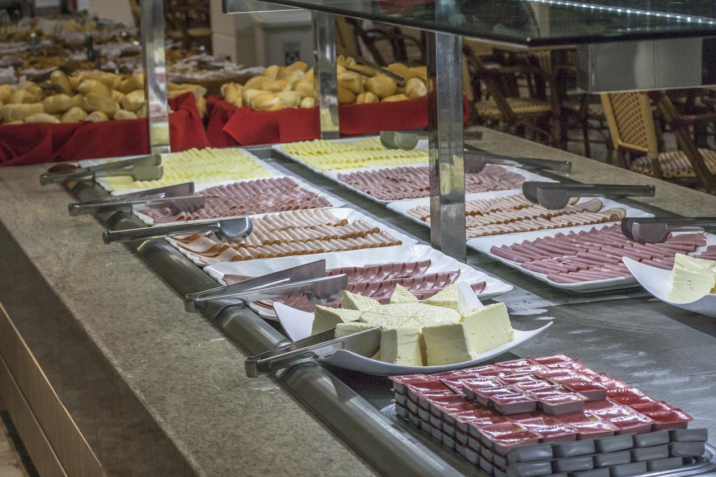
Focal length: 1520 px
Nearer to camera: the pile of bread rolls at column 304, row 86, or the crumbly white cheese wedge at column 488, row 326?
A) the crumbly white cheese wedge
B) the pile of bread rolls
A
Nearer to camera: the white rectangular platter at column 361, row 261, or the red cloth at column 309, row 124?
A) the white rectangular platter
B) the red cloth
A
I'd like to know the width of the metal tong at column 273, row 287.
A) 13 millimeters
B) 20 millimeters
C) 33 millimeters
C
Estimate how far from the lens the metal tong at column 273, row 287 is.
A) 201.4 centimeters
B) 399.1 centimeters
A
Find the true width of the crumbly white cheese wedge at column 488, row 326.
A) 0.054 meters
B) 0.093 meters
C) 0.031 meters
A
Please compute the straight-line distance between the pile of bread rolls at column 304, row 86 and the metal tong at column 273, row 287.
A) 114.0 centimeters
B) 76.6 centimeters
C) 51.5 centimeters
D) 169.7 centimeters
D
